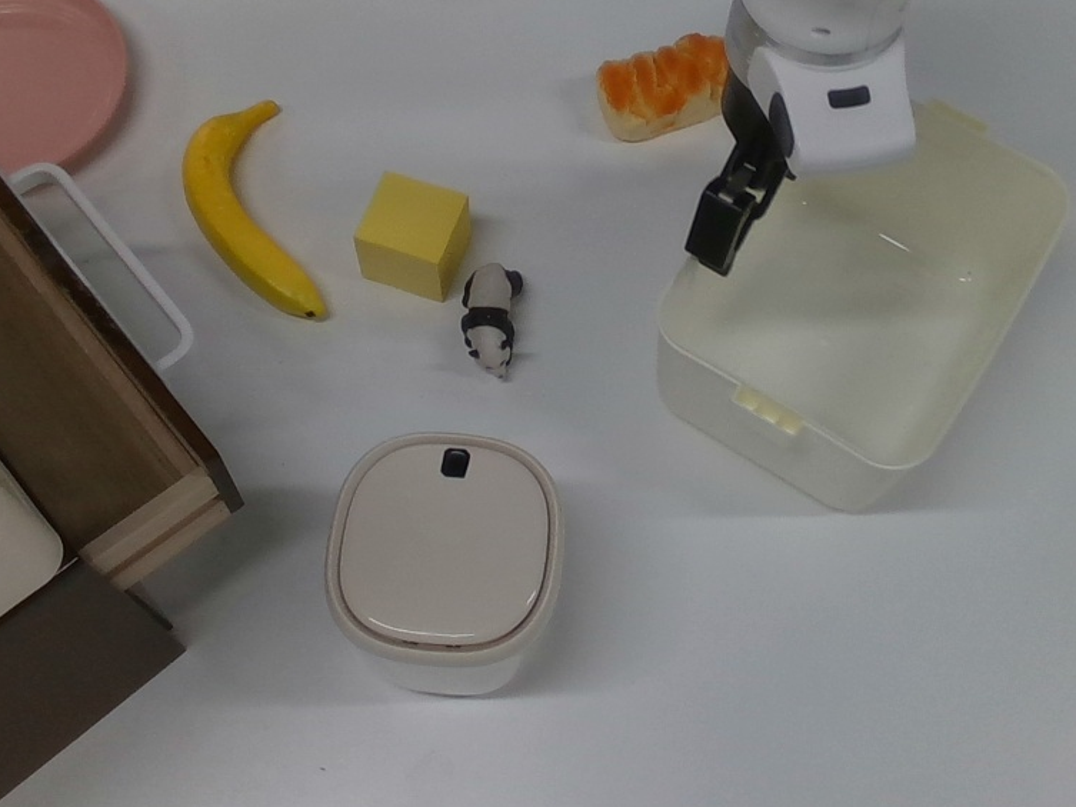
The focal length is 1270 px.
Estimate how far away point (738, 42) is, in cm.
66.5
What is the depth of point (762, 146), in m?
0.72
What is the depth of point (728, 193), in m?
0.73
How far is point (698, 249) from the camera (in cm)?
77.0
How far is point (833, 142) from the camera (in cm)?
63.4
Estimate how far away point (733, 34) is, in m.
0.67
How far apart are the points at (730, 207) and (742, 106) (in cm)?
5.8
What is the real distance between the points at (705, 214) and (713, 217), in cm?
0.8
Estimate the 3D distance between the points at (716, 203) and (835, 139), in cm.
11.1
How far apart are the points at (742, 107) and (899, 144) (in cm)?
10.1
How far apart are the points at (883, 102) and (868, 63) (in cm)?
2.1
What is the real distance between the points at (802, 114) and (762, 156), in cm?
9.1
